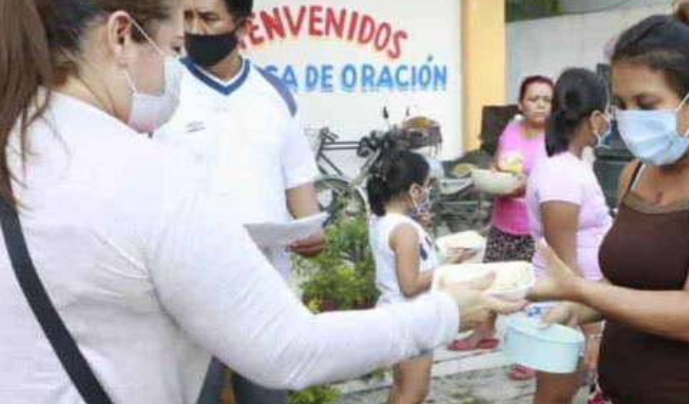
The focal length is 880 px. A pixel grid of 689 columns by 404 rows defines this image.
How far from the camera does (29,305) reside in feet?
4.01

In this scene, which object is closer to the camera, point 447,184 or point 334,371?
point 334,371

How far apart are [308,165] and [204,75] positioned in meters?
0.48

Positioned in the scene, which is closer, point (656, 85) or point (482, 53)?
point (656, 85)

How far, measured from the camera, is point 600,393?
229 centimetres

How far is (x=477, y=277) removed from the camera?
1.89 m

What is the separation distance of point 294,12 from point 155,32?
22.5ft

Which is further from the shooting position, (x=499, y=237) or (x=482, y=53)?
(x=482, y=53)

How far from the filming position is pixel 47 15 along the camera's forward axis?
1310 mm

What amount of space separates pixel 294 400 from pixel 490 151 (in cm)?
508

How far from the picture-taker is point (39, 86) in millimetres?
1285

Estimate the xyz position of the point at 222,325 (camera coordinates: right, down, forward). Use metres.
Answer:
(-0.17, 0.17, 1.25)

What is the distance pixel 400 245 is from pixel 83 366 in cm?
225

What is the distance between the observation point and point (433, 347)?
58.9 inches

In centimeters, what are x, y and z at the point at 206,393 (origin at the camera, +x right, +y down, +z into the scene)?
(-45, 62, 291)

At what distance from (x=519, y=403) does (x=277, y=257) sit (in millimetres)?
2185

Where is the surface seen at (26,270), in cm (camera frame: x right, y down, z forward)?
(-43, 9, 121)

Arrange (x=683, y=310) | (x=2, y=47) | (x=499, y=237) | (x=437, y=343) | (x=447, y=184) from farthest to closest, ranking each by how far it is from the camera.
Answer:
(x=447, y=184)
(x=499, y=237)
(x=683, y=310)
(x=437, y=343)
(x=2, y=47)

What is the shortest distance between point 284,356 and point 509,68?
39.4 feet

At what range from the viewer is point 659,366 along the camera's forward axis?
81.5 inches

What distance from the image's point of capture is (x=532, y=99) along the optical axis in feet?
15.8

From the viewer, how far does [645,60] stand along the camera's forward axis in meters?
2.11

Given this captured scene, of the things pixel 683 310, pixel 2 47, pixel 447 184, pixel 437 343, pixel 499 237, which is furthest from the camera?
pixel 447 184
